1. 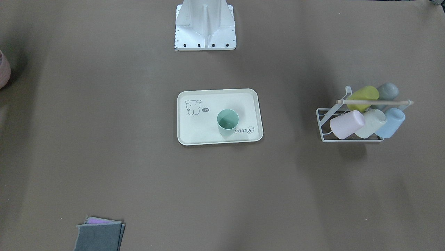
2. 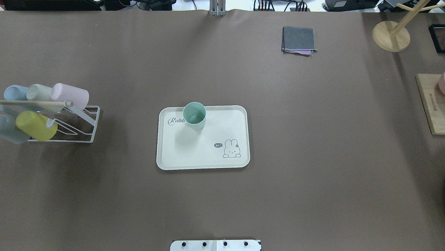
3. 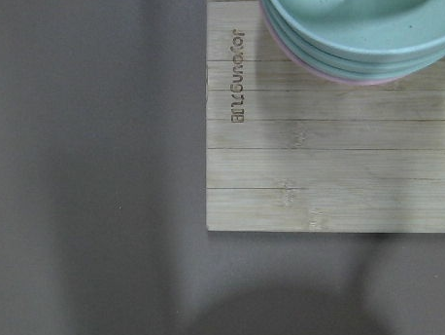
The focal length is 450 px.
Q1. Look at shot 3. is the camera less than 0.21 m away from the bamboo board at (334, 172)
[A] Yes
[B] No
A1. B

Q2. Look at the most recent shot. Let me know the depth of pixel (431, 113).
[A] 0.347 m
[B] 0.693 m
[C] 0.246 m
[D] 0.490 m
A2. A

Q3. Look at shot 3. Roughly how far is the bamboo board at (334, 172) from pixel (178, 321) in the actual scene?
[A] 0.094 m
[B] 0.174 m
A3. B

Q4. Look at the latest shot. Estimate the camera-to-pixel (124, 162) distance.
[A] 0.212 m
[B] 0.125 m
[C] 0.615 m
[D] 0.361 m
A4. D

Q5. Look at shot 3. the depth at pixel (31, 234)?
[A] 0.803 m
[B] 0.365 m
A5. B

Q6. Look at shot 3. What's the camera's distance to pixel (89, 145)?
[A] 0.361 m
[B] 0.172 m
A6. A

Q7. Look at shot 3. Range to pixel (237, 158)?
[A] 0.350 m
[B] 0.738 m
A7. A

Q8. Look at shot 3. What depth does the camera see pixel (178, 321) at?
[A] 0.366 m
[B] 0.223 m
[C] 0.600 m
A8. A

